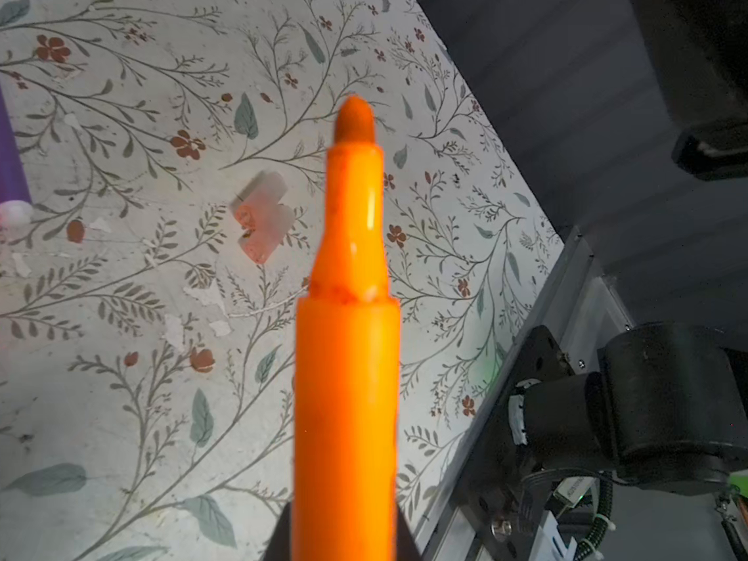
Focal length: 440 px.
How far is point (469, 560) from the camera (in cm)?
27.7
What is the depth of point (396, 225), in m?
0.345
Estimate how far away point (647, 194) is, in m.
0.501
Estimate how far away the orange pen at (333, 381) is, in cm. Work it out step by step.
Physical size ≈ 1.4 cm
Edges: (295, 380), (398, 383)
Size in the image = √((398 - 295)² + (383 - 380)²) = 103 px
Depth = focal length × physical size / size in the image = 440 × 1.4 / 103 = 6.0 cm
